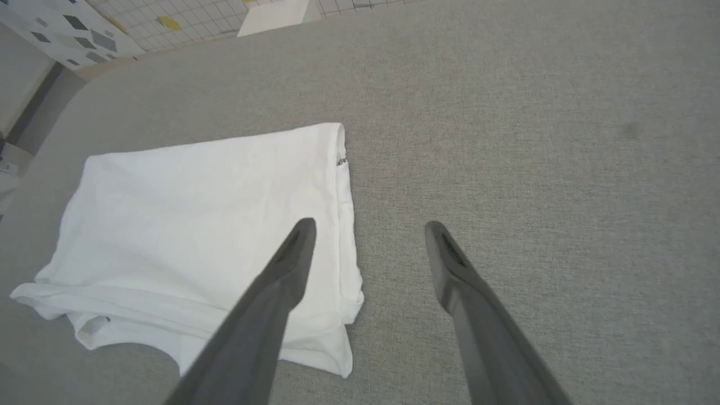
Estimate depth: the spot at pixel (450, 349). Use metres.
roughly 0.177 m

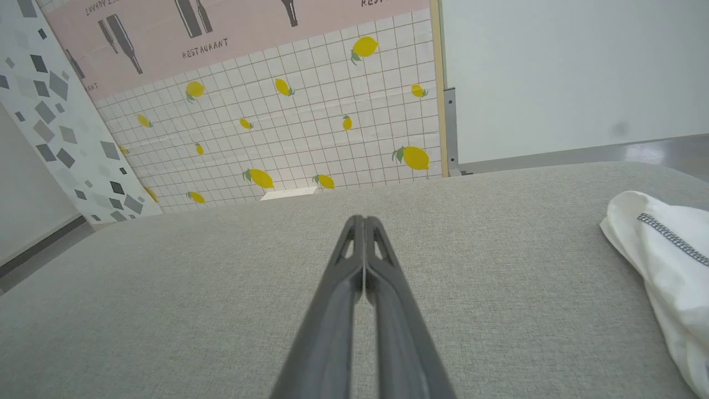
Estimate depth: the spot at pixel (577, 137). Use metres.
roughly 0.968 m

